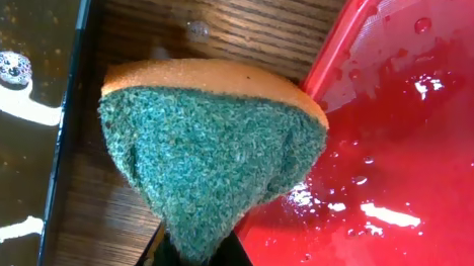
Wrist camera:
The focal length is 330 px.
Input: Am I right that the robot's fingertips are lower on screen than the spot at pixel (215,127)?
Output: yes
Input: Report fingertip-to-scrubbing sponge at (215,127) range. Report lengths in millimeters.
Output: 40
